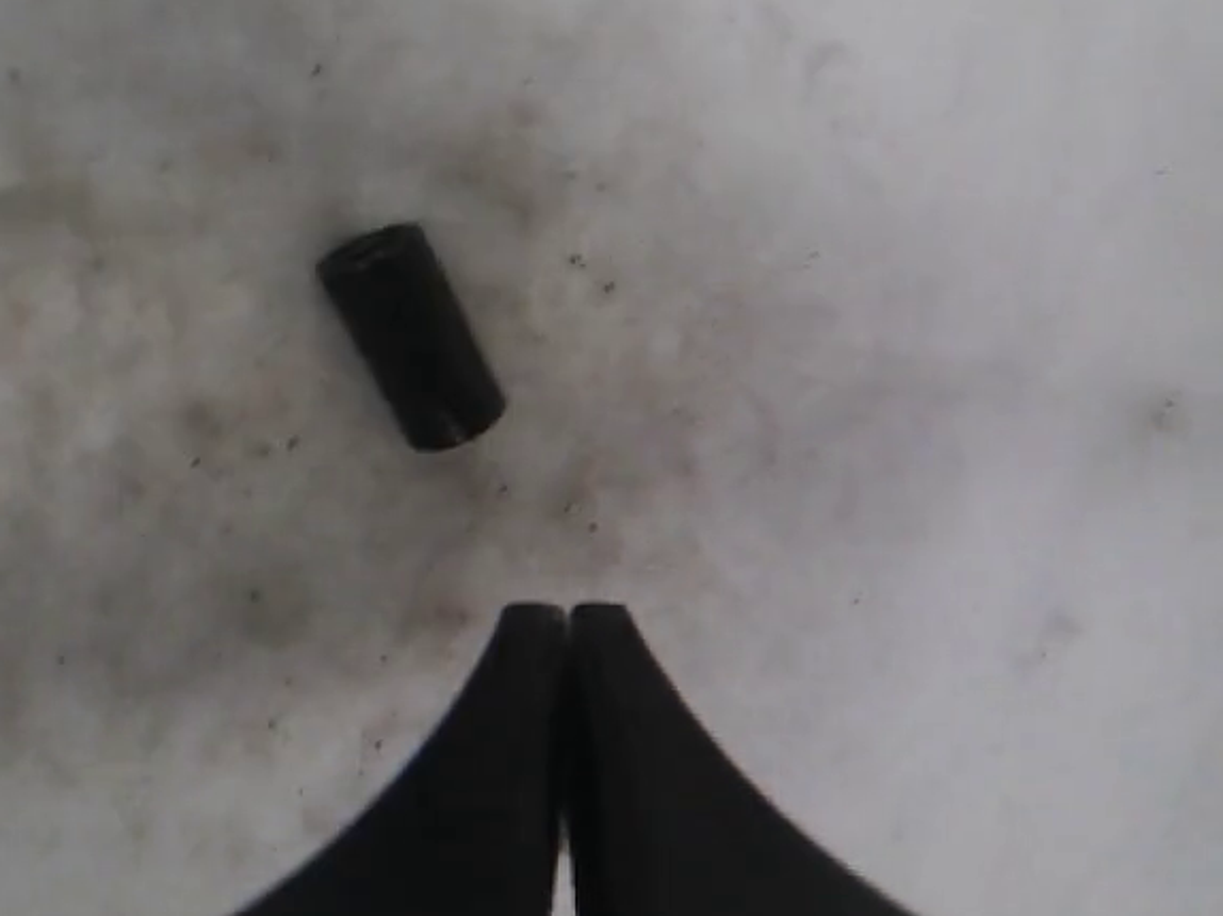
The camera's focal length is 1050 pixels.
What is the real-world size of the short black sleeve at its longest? 36 mm.
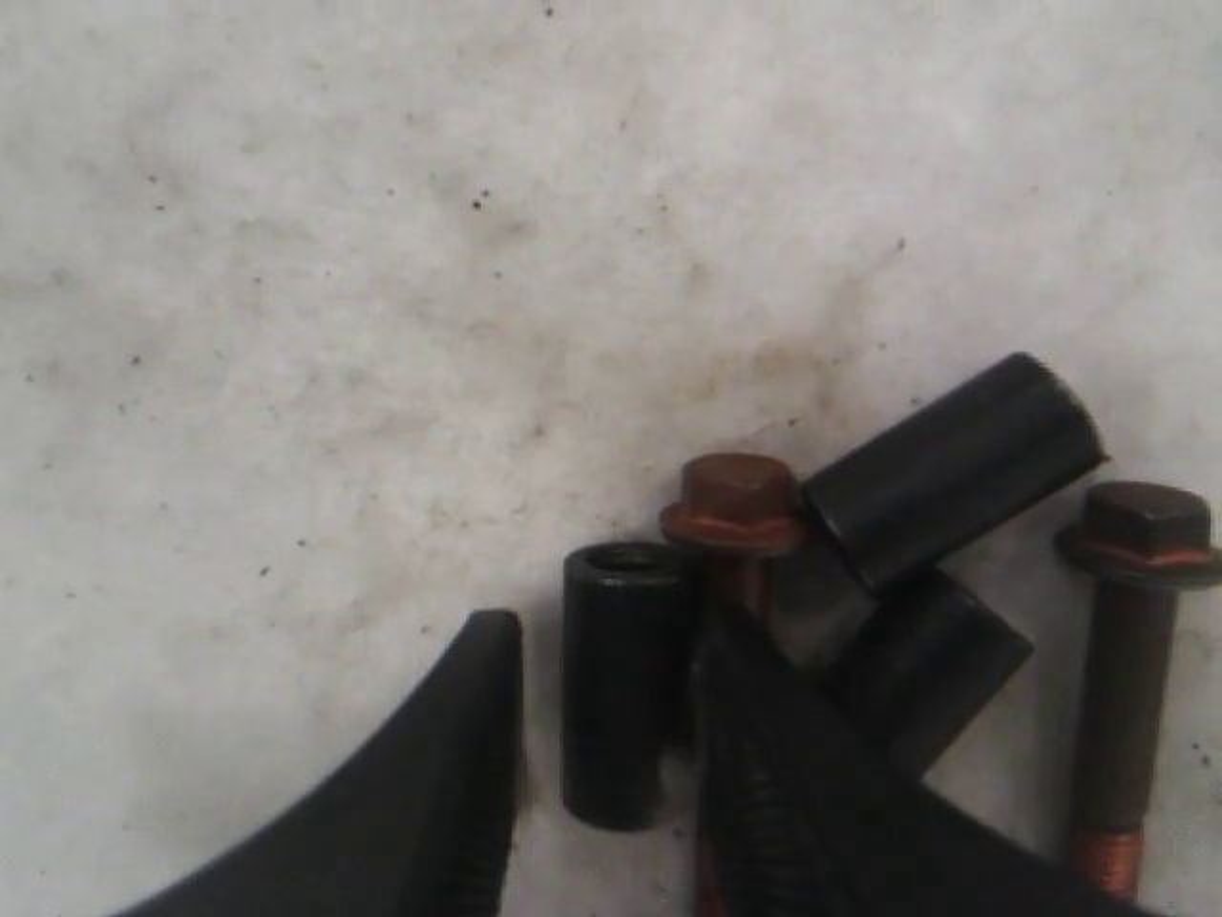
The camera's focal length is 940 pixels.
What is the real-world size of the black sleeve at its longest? 36 mm.
